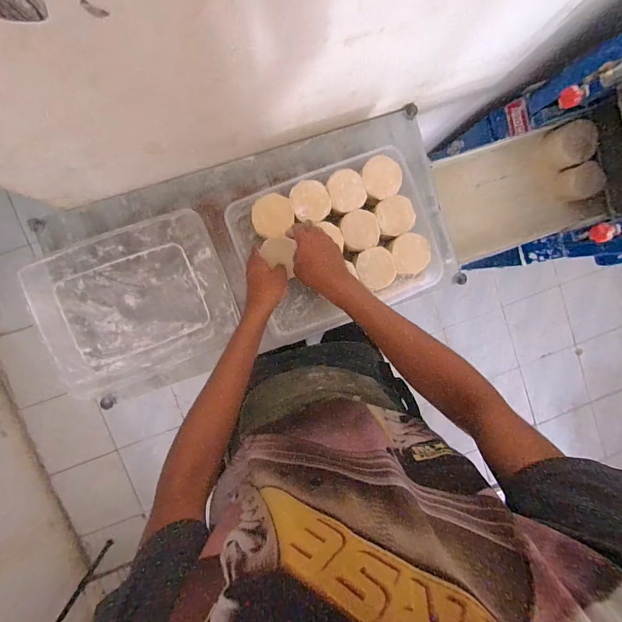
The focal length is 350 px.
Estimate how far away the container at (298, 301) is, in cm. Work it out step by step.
Edge pixels: (239, 259), (418, 191)
True span ≈ 38.2 cm
Apparent span = √((418 - 239)² + (259 - 191)²) = 191 px
Depth = focal length × true span / apparent span = 350 × 38.2 / 191 = 70.0 cm
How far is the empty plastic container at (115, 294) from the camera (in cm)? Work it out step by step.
Edge pixels: (43, 341), (226, 275)
True span ≈ 38.1 cm
Apparent span = √((226 - 43)² + (341 - 275)²) = 195 px
Depth = focal length × true span / apparent span = 350 × 38.1 / 195 = 68.4 cm
